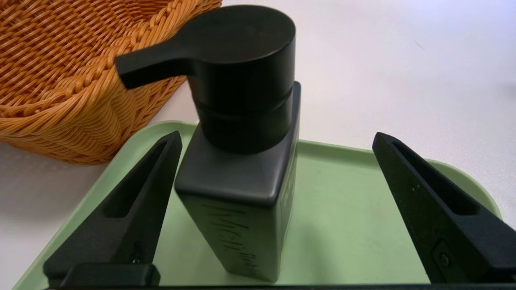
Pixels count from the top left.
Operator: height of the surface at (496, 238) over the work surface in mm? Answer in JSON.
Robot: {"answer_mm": 99}
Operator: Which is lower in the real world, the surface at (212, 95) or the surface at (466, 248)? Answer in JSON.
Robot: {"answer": "surface at (466, 248)"}
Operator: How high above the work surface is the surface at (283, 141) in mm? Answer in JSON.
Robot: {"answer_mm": 104}
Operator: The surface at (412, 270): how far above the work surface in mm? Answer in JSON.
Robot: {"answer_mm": 0}
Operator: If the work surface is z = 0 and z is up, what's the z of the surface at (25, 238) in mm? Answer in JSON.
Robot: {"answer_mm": 0}
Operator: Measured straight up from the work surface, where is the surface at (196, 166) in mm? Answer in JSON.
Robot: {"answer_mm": 105}
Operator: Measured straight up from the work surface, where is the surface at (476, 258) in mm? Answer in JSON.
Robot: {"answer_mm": 99}
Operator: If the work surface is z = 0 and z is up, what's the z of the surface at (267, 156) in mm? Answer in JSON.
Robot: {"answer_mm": 105}
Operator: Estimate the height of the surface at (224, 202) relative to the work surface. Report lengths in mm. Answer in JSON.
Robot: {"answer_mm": 102}
